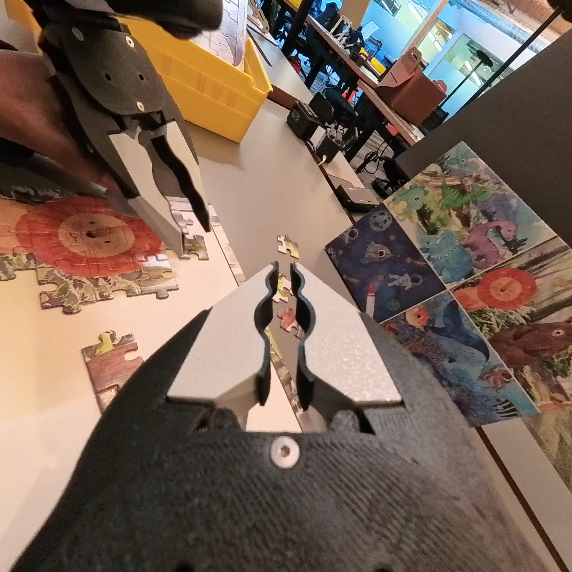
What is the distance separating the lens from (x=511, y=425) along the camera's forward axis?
418mm

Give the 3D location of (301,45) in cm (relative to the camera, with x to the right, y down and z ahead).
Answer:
(22.9, -359.5, 358.6)

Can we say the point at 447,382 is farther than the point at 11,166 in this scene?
Yes

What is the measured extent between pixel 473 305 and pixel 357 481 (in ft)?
1.05

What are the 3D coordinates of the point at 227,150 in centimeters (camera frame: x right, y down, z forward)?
(-9.9, -23.1, 40.7)

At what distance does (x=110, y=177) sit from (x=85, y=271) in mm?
78

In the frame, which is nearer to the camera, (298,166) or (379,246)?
(379,246)

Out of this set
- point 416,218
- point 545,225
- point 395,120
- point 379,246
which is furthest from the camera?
point 395,120

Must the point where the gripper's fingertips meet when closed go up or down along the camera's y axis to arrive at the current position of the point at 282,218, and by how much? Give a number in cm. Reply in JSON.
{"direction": "up", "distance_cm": 9.5}

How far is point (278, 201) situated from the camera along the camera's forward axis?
15.99 inches

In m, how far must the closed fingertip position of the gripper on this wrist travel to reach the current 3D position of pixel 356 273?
0.24

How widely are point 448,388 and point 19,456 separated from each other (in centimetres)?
38.6

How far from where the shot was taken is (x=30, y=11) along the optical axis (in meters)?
0.26

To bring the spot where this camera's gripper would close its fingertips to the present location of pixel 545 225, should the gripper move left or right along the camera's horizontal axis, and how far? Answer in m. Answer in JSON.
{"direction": "right", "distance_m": 0.275}

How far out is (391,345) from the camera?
0.08 m

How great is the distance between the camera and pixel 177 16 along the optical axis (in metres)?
0.13

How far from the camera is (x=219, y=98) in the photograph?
36.4 centimetres

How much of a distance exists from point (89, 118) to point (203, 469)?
0.681 feet

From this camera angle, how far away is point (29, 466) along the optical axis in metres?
0.13

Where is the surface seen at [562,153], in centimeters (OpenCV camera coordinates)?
(31.7, -15.2, 27.6)

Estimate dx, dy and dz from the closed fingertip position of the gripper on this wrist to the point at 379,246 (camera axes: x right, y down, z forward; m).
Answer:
(0.137, -0.044, 0.199)

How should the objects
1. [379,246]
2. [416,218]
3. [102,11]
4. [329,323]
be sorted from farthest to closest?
[379,246]
[416,218]
[102,11]
[329,323]

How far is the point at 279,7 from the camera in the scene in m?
3.37

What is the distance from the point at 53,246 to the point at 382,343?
0.823ft

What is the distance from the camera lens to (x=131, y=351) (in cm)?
18.3

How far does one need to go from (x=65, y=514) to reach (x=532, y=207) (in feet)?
1.38

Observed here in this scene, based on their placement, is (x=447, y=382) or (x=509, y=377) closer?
(x=509, y=377)
